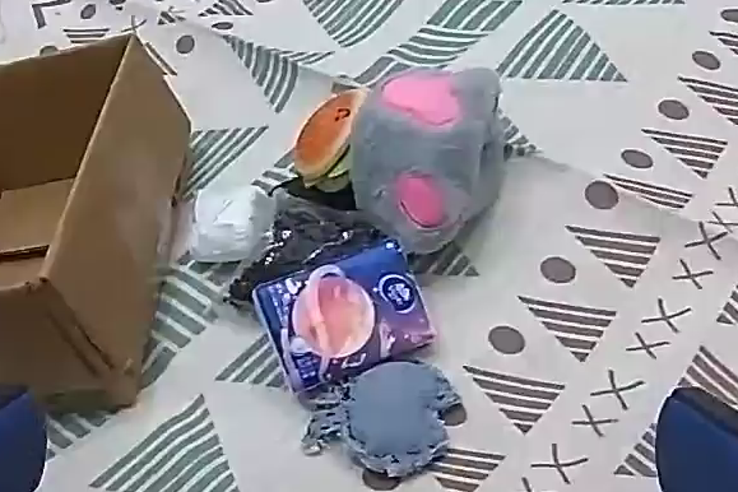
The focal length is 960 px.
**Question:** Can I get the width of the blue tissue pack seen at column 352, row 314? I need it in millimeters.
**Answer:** Probably around 71 millimeters.

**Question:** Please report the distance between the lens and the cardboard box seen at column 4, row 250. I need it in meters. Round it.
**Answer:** Roughly 0.56 meters.

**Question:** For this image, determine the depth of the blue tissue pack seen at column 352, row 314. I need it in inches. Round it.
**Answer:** Depth: 17 inches.

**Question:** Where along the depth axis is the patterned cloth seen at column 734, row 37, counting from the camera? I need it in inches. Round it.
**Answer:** Roughly 21 inches from the viewpoint.

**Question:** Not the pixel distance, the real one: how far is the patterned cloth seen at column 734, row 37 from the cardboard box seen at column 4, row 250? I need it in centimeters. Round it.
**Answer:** That's roughly 47 centimeters.

